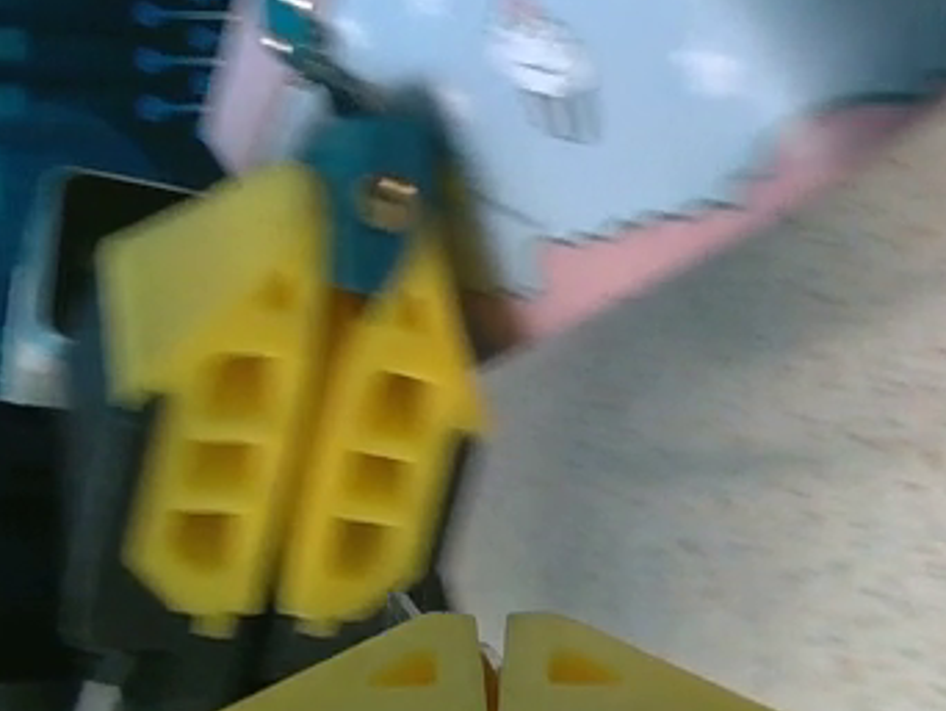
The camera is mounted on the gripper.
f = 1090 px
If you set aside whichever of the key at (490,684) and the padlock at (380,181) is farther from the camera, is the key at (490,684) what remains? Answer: yes
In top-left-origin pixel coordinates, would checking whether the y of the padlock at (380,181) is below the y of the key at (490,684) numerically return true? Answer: yes
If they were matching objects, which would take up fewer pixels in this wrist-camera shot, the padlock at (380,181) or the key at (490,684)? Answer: the padlock
